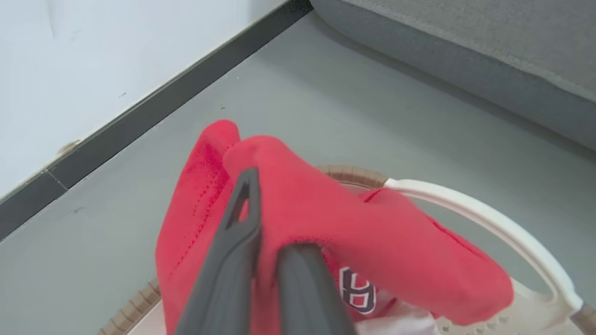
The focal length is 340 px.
Where along the depth axis is the surface at [471, 171], counting from the camera? In millimetres, please. Leave out the unit. Answer: 405
Where along the depth axis is the surface at [78, 137], counting from the camera? In millimetres, please. Leave out the unit. Answer: 368
Where along the depth axis is the surface at [575, 54], counting from the camera? In millimetres, please. Leave out the unit. Answer: 286
Where along the depth axis is the surface at [365, 63], counting from the camera? In millimetres, please. Leave out the unit. Answer: 505
